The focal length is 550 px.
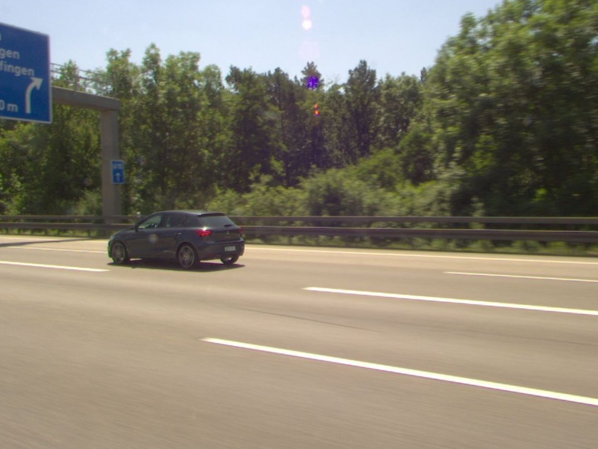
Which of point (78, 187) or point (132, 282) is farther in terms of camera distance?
point (78, 187)

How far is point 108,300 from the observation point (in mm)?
9117

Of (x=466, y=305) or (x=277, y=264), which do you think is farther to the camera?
(x=277, y=264)

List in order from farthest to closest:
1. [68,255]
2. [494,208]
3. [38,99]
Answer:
[38,99] > [494,208] > [68,255]

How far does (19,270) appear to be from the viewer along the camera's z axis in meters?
13.7

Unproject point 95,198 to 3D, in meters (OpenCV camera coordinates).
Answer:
(-14.35, -1.80, 39.25)

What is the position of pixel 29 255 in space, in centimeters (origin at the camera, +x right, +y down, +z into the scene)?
(-862, 93, 1797)

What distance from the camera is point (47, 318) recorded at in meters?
7.67

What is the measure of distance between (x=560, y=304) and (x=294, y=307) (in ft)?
13.5

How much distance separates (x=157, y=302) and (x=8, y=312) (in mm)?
2088

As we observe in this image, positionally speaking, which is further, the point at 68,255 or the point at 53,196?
the point at 53,196

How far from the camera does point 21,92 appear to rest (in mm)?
26448

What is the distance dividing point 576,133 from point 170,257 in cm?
1523

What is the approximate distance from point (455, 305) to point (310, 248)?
1205 centimetres

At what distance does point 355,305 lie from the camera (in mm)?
8388

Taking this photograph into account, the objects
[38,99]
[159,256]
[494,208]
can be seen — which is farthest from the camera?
[38,99]

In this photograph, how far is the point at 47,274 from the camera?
501 inches

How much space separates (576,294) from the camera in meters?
9.21

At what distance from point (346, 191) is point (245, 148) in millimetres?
14650

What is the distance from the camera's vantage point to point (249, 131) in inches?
1558

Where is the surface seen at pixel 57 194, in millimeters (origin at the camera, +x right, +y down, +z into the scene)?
(-18853, -2272, 43666)

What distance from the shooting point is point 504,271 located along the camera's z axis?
496 inches

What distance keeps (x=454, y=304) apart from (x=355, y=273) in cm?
412
